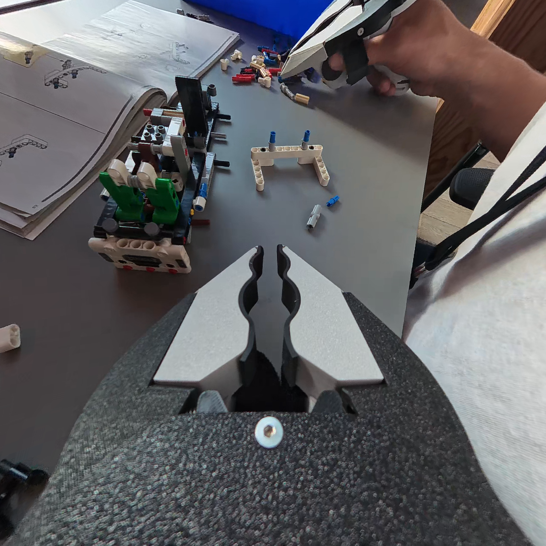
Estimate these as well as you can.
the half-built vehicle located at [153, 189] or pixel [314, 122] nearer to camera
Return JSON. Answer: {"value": "half-built vehicle located at [153, 189]"}
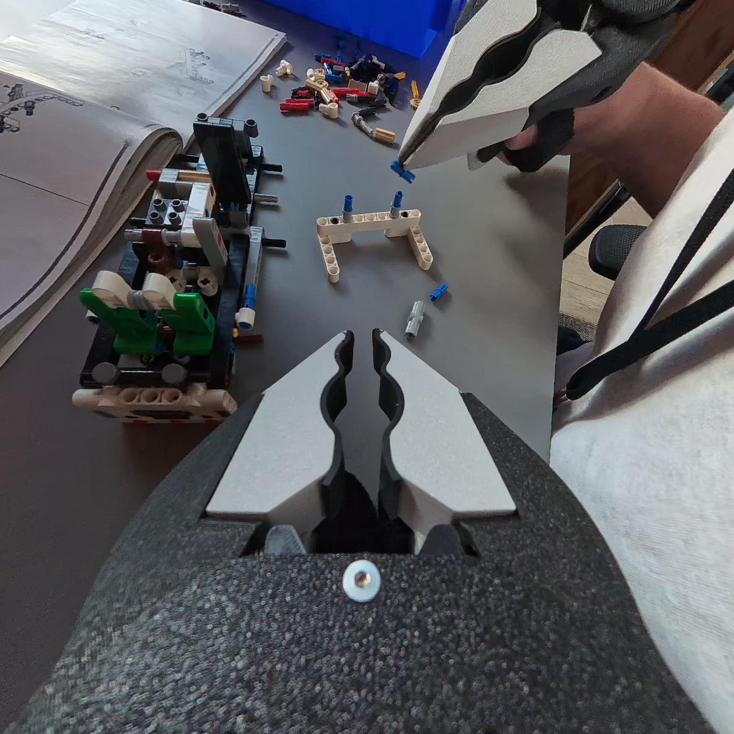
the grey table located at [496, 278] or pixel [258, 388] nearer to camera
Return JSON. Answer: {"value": "pixel [258, 388]"}
